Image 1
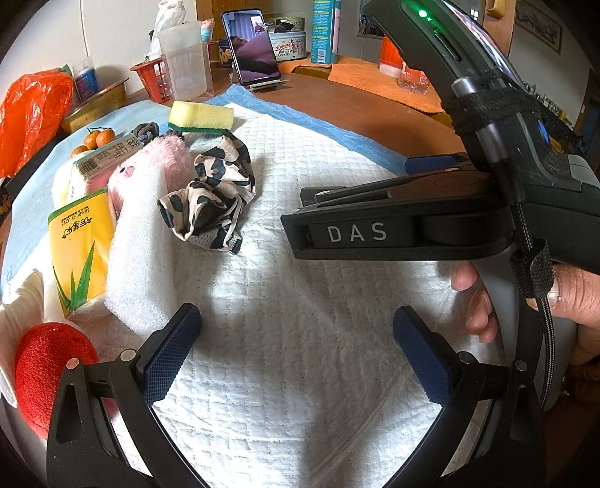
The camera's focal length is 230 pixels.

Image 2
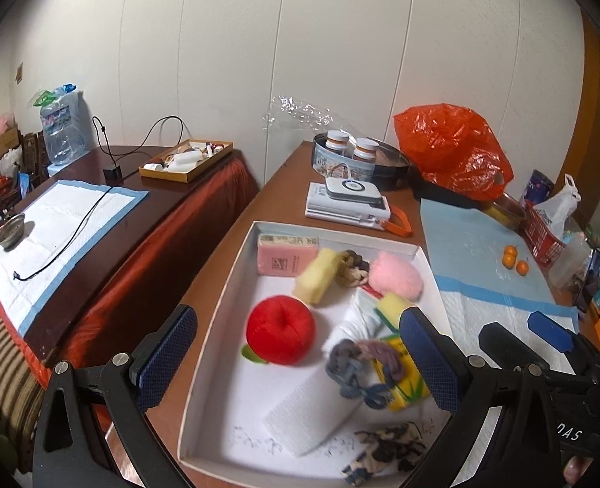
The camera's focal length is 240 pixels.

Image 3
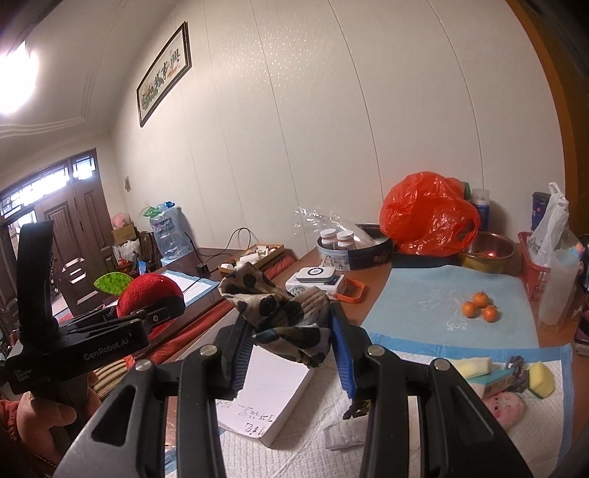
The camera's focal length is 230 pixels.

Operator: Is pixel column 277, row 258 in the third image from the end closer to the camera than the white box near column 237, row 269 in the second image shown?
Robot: Yes.
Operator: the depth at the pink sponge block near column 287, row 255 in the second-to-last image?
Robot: 29.2 cm.
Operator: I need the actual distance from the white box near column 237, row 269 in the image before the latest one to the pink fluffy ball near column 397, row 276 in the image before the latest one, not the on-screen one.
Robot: 19.4 cm.
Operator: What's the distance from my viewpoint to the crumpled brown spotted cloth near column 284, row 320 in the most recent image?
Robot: 10.4 cm.
